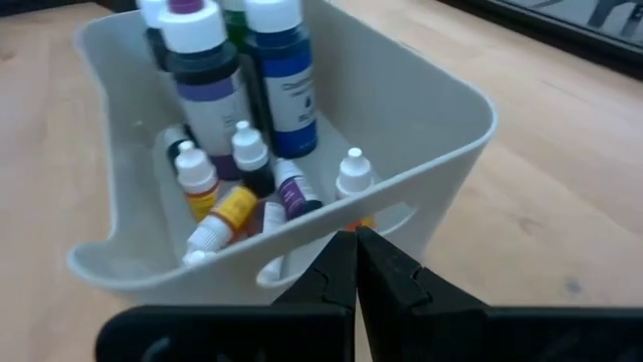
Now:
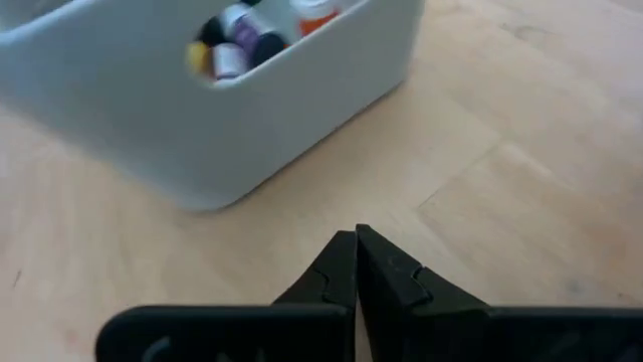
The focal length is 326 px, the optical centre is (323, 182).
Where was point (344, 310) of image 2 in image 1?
on the gripper
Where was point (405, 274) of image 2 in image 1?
on the gripper
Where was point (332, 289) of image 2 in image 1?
on the gripper
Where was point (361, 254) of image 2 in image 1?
on the gripper
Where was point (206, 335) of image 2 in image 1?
on the gripper
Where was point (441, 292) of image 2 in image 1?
on the gripper
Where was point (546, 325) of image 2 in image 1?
on the gripper
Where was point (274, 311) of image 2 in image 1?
on the gripper
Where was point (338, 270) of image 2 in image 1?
on the gripper
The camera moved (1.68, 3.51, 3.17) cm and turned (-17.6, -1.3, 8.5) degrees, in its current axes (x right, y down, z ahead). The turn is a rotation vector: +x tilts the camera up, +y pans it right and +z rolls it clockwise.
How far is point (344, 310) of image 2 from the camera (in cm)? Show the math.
Match in image 1: it moves with the camera, so can't triangulate
Depth: about 3.6 cm
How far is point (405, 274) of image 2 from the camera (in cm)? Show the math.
Match in image 1: it moves with the camera, so can't triangulate
Depth: about 7.1 cm
